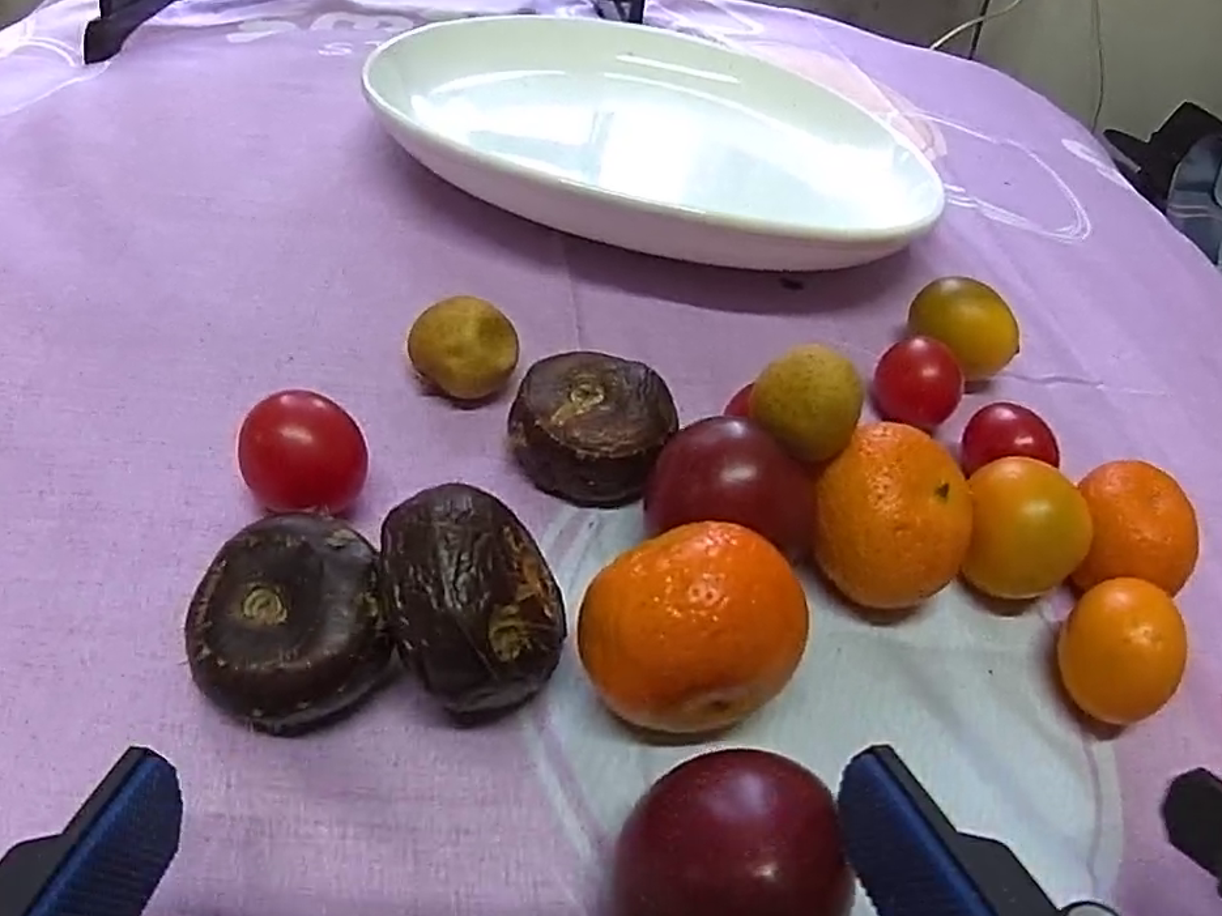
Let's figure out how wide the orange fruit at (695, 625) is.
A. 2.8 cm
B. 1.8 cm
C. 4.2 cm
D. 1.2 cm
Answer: C. 4.2 cm
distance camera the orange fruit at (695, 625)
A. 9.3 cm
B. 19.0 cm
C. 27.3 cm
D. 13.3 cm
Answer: D. 13.3 cm
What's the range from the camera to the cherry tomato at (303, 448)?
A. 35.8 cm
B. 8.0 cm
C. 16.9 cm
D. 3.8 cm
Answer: C. 16.9 cm
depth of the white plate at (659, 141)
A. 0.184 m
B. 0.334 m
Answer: B. 0.334 m
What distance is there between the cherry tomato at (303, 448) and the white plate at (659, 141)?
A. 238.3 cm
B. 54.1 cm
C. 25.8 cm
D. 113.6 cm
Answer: C. 25.8 cm
